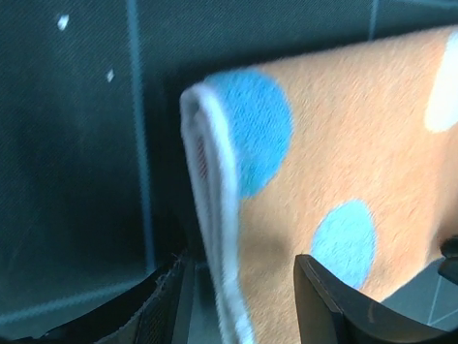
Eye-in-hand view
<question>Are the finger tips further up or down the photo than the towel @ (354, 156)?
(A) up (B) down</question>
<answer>B</answer>
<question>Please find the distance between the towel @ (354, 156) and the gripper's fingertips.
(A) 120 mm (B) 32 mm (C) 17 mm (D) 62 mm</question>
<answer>D</answer>
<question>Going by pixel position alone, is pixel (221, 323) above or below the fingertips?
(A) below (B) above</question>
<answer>A</answer>
